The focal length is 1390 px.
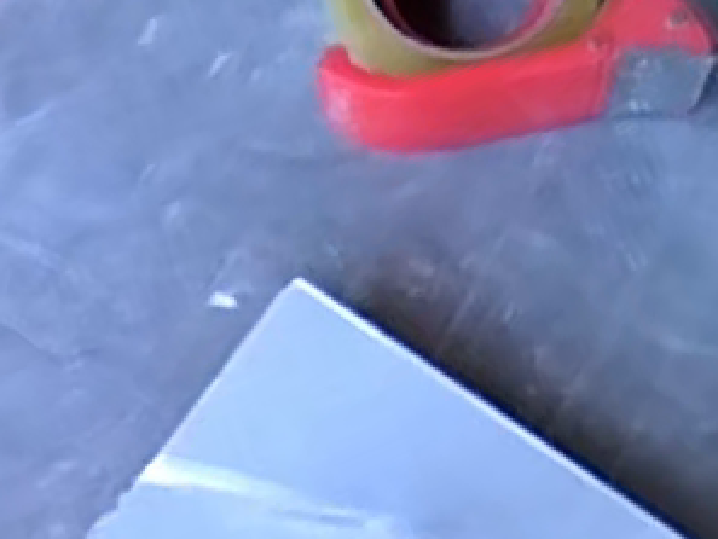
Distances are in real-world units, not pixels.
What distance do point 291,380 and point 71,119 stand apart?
163 millimetres

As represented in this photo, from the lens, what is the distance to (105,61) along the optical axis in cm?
59.3

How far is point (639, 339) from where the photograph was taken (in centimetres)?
54.4

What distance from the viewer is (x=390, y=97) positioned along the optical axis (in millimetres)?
531

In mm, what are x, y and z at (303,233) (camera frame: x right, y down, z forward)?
(-22, -14, 559)

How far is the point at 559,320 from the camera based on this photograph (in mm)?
546

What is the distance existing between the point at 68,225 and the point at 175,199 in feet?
0.142

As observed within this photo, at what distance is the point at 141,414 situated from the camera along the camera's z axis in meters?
0.538

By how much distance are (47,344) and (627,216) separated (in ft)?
0.770

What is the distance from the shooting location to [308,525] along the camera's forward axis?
476mm

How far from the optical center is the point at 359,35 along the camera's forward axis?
0.534 meters

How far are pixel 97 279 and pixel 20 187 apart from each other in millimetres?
53

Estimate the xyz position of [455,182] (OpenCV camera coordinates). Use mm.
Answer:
(39, -35, 562)

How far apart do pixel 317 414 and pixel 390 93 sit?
128mm

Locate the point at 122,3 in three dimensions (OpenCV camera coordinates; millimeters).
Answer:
(-99, -112, 602)

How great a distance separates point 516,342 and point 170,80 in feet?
0.596

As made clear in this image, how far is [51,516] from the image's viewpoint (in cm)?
52.7

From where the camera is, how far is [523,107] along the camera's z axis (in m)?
0.537
